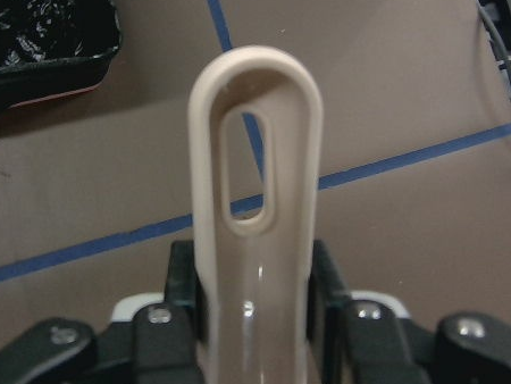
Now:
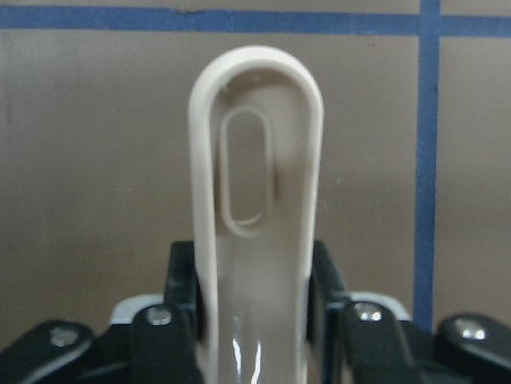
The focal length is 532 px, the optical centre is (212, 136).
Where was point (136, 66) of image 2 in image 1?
[108, 275]
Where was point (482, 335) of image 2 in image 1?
on the gripper
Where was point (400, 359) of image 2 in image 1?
on the gripper
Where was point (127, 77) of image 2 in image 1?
[104, 284]
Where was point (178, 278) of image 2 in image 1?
on the gripper
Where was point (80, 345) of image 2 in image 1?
on the gripper
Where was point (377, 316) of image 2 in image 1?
on the gripper
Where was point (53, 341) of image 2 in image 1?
on the gripper
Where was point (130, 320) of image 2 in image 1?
on the gripper
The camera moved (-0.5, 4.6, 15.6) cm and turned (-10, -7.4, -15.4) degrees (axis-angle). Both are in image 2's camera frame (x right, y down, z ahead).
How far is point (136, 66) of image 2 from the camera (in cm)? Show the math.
Same point in image 1: (108, 275)
Lens distortion: small
With the camera's turn undone = (108, 275) rotated by (10, 7.4, 15.4) degrees = (160, 157)
Parallax in y = 157 - 66 = 91 px
Pixels from centre = 157 - 136 = 21 px
Depth = (focal length × move down - pixels from centre × move ahead) / parallax = (532 × 4.6 - 21 × 15.6) / 91 = (2447.2 - 327.6) / 91 = 2119.6 / 91 = 23.3 cm
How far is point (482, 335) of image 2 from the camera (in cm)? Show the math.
Same point in image 1: it moves with the camera, so can't triangulate
Estimated depth ≈ 10.0 cm
